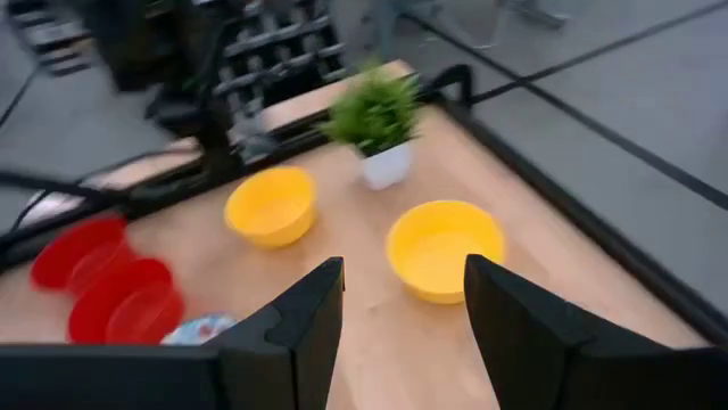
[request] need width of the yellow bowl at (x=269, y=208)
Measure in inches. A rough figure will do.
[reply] 5 in
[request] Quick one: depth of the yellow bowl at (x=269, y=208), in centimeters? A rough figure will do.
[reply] 52 cm
